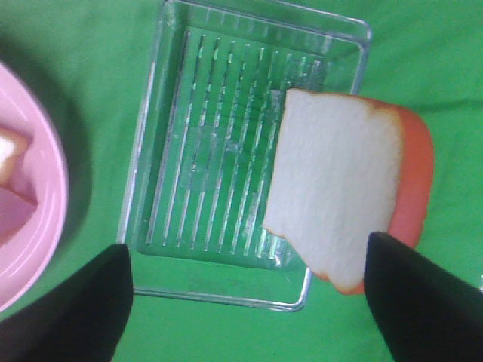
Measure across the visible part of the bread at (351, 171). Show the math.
True span ≈ 9.9 cm
Edges: (332, 283), (365, 98)
Span in pixels = √((365 − 332)² + (283 − 98)²) = 188 px
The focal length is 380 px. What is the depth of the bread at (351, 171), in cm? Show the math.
Distance from the camera = focal length × true span ÷ span in pixels = 380 × 9.9 ÷ 188 = 20.0 cm
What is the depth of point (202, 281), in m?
0.309
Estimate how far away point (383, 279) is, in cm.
10.6
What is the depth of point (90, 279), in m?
0.092
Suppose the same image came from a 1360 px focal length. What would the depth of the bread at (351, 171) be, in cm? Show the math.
Distance from the camera = focal length × true span ÷ span in pixels = 1360 × 9.9 ÷ 188 = 71.6 cm
